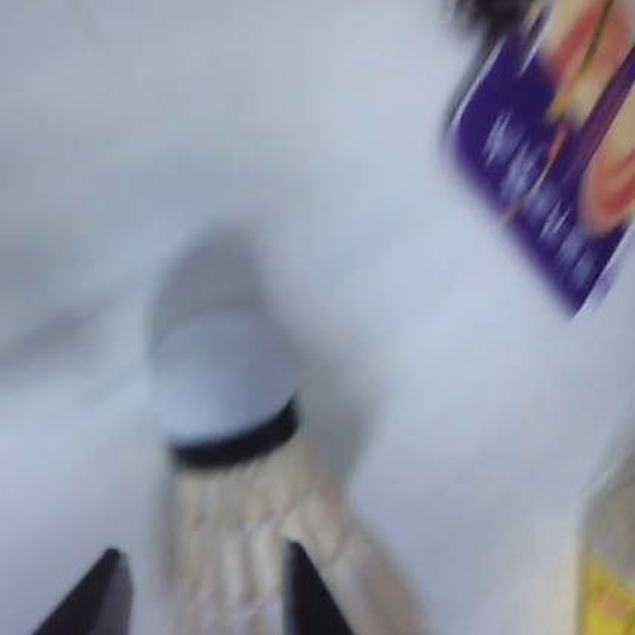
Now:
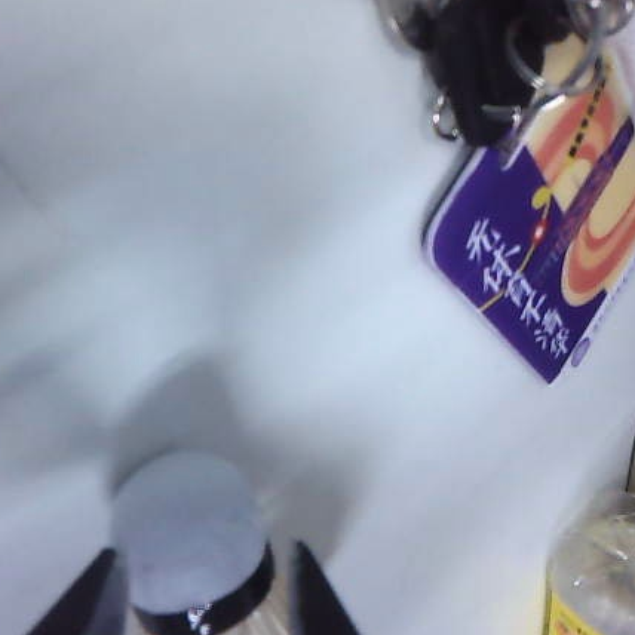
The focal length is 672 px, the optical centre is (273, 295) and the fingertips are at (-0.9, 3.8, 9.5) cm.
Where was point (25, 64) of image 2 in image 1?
out of view
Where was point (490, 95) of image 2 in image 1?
out of view
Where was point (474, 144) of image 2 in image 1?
[494, 36]
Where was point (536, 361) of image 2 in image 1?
[558, 286]
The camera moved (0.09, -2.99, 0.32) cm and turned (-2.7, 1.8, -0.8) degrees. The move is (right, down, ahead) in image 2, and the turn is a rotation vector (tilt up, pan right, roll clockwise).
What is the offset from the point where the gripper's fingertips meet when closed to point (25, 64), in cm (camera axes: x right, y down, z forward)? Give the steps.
Same point in image 1: out of view, so can't triangulate
Estimated depth: about 8.4 cm
Right of the camera = (x - centre x) * depth / focal length = (25 - 273) * 8.4 / 672 = -3.1 cm
Down from the camera = (y - centre y) * depth / focal length = (64 - 295) * 8.4 / 672 = -2.9 cm
Offset = (right, down, depth) - fingertips = (-3.1, -2.9, 8.4) - (-0.9, 3.8, 9.5) = (-2.2, -6.7, -1.1) cm
Is that point where the fingertips would close? no
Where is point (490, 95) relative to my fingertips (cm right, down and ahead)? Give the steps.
Same point in image 1: out of view, so can't triangulate
Estimated depth: about 12.7 cm
Right of the camera = (x - centre x) * depth / focal length = (490 - 273) * 12.7 / 672 = 4.1 cm
Down from the camera = (y - centre y) * depth / focal length = (95 - 295) * 12.7 / 672 = -3.8 cm
Offset = (right, down, depth) - fingertips = (4.1, -3.8, 12.7) - (-0.9, 3.8, 9.5) = (5.0, -7.6, 3.2) cm
Is that point where the fingertips would close? no
